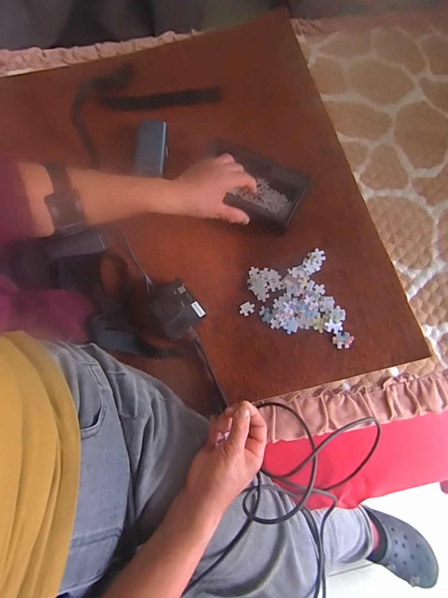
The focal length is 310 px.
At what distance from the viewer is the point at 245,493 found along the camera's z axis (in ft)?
1.317

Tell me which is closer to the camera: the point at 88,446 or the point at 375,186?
the point at 88,446

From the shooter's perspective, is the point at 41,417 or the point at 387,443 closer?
the point at 41,417

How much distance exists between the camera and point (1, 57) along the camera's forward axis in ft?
1.999

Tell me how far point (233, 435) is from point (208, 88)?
613 millimetres

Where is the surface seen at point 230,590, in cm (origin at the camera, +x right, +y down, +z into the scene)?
(0.8, 36.3, 38.5)

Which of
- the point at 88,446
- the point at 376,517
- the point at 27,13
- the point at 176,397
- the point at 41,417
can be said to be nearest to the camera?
the point at 41,417

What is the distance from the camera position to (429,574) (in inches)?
25.22

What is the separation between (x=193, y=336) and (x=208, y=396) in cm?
9.8

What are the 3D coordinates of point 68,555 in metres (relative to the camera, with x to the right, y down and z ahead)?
(-0.143, 0.236, 0.284)

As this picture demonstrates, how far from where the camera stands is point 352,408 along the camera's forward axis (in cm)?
46.3

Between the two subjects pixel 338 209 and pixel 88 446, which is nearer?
pixel 88 446

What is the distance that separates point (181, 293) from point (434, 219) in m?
0.467

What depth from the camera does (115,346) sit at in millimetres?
500

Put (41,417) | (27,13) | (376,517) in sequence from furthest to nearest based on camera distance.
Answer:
(27,13) > (376,517) > (41,417)

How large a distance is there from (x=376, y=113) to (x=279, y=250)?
35.5cm

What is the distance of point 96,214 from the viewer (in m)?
0.397

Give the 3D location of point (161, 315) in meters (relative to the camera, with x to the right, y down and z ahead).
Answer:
(-0.096, 0.025, 0.475)

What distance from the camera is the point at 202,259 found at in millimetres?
546

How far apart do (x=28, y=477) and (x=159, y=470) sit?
16.2 cm

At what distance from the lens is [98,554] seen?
1.025 feet

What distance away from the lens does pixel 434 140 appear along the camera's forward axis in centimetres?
58.8

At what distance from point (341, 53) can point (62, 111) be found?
0.595 m
